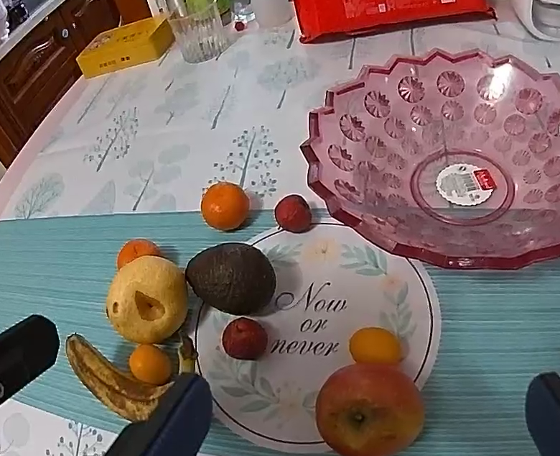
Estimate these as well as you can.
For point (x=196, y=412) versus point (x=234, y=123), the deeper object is point (x=234, y=123).
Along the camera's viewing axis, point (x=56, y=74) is 1526 mm out.
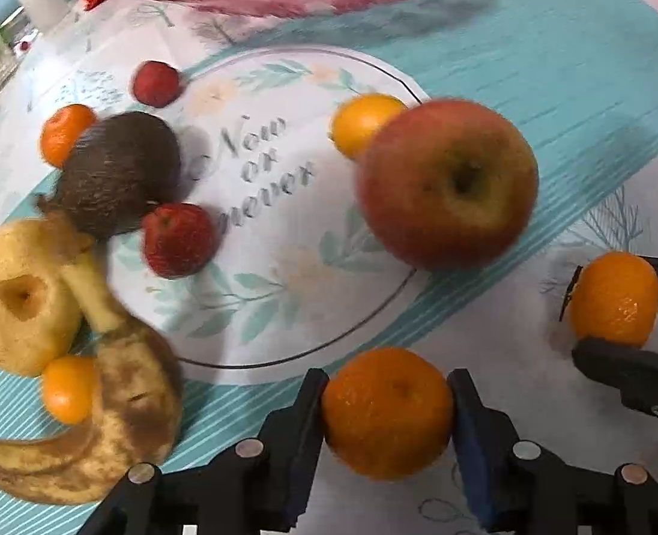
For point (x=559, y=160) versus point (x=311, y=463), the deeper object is point (x=559, y=160).
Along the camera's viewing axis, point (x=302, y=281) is 154 mm out.
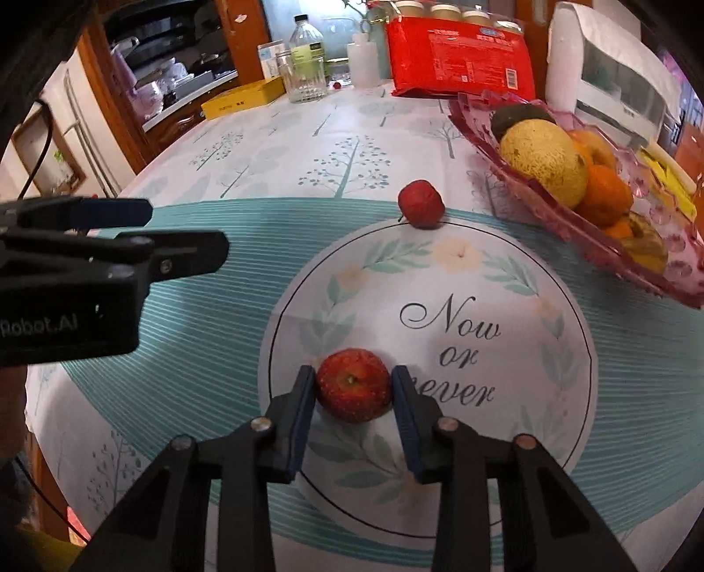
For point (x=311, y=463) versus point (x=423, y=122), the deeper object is point (x=423, y=122).
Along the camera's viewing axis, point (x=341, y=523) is 93 mm out.
